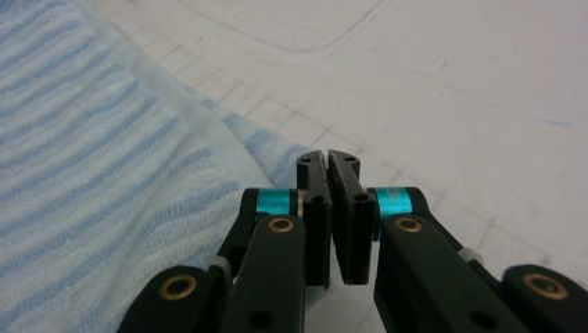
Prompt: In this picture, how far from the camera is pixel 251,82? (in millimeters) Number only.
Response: 166

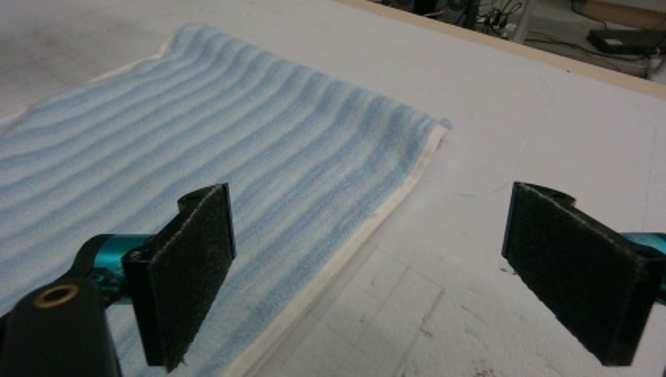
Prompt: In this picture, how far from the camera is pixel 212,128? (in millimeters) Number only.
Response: 243

